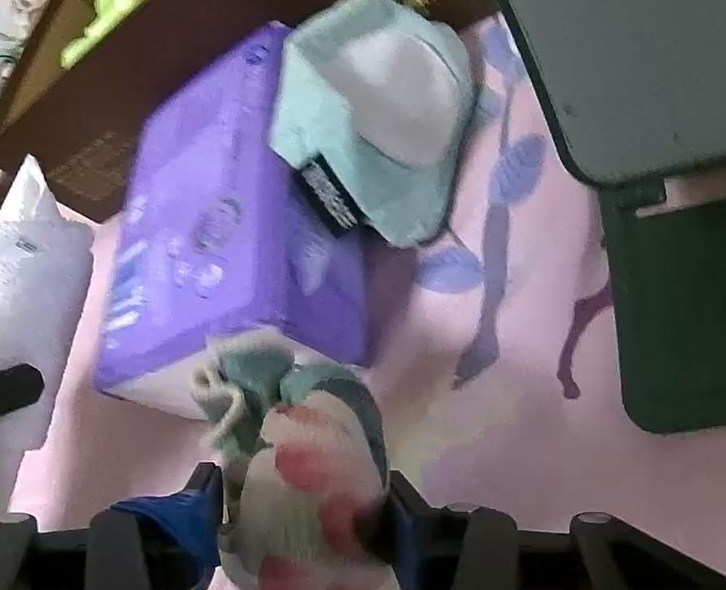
[request] Find a teal cap and give the pixel. Format: JSON
[reply] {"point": [378, 115]}
[request] For the box @ (241, 10) and point (582, 529), whose distance to the camera is larger? Format: JSON
[reply] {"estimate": "box @ (241, 10)"}
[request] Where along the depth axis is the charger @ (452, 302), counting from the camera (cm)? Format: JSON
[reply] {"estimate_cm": null}
[request] Locate the purple pack and estimate the distance from the camera (cm). Format: JSON
[reply] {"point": [225, 228], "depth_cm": 20.0}
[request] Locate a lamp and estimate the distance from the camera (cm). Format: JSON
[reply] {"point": null, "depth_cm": null}
[request] How far is point (231, 222) from where the picture was taken (cm)? Format: JSON
[reply] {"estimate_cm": 19.9}
[request] camera distance: point (367, 132) less than point (644, 525)? Format: JSON
[reply] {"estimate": false}
